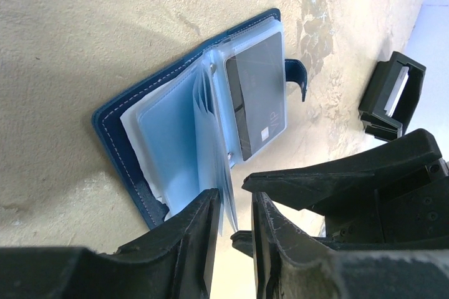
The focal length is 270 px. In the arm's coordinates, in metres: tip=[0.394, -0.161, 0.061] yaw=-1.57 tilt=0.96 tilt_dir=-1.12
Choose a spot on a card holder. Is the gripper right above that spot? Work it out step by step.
Card holder: at (166, 142)
Where the gripper would land: (183, 170)
Error right in the image ≈ -0.009 m
Error up in the image ≈ 0.022 m
Image right, in the arm's axes = (cos(yaw), sin(yaw)) = (cos(-1.57), sin(-1.57)) = (0.001, -1.000)
Image up, in the arm's axes = (-sin(yaw), cos(yaw)) = (1.000, 0.001)
Move = error right × image right + error up × image up = -0.009 × (0.001, -1.000) + 0.022 × (1.000, 0.001) = (0.022, 0.009) m
New position = tip + move = (0.394, -0.161) + (0.022, 0.009) = (0.416, -0.152) m
Distance to move = √(0.022² + 0.009²) = 0.024 m
Lined up (within 0.02 m)? 0.024 ≥ 0.02, so no
